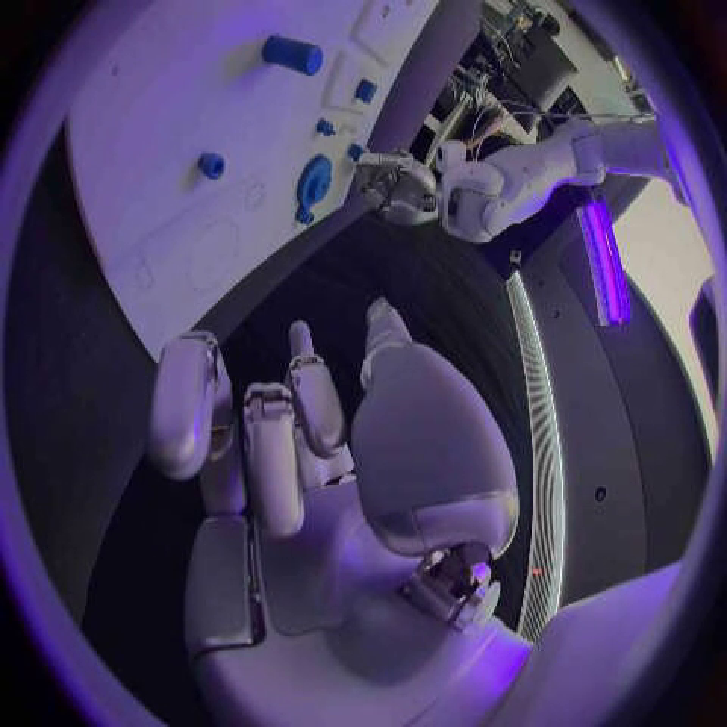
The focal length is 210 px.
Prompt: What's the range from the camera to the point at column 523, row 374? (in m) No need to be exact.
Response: 1.4 meters

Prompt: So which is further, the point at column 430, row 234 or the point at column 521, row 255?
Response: the point at column 521, row 255

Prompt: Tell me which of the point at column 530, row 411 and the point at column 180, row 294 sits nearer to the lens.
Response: the point at column 180, row 294

